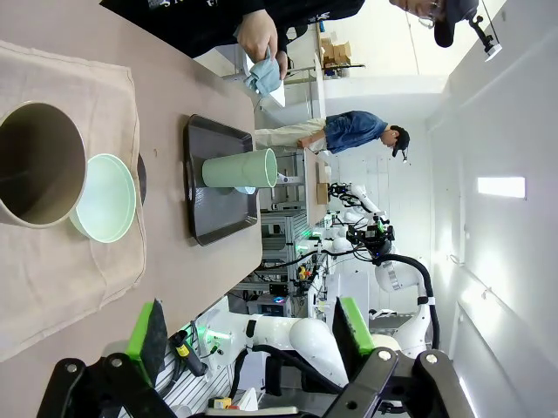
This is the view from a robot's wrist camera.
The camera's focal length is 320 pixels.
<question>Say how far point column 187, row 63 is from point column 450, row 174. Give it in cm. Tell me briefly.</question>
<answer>The 3D distance between point column 187, row 63 and point column 450, row 174 comes to 406.5 cm.</answer>
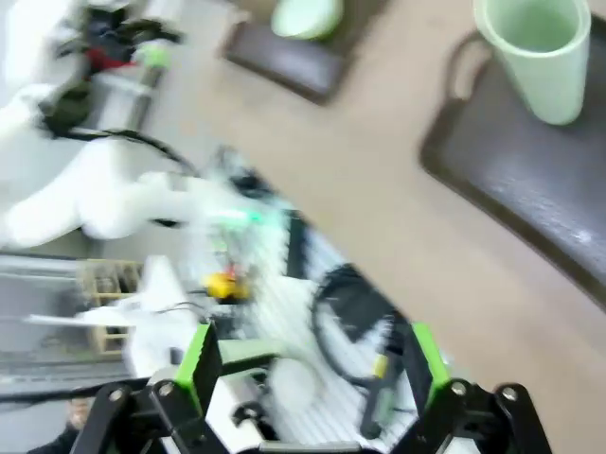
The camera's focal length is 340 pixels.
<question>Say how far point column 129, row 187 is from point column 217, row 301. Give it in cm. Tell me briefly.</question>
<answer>The 3D distance between point column 129, row 187 and point column 217, row 301 comes to 35.2 cm.</answer>
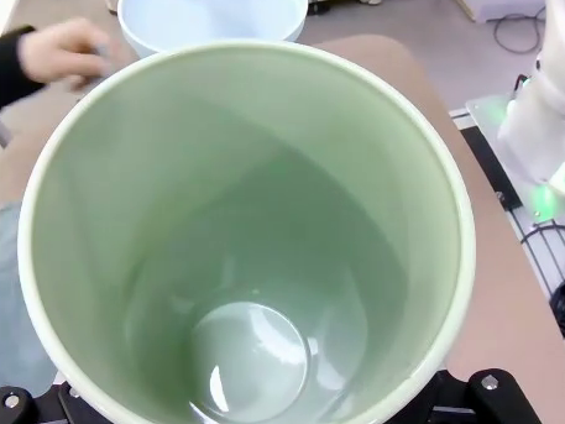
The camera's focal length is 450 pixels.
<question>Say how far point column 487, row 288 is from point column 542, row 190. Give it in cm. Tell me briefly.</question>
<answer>The 3D distance between point column 487, row 288 and point column 542, row 190 comes to 29.0 cm.</answer>
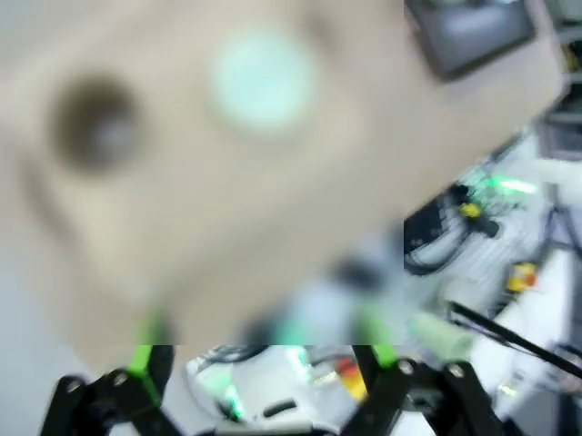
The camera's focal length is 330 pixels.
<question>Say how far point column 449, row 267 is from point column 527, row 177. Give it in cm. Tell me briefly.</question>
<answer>The 3D distance between point column 449, row 267 and point column 527, row 177 comes to 31.4 cm.</answer>
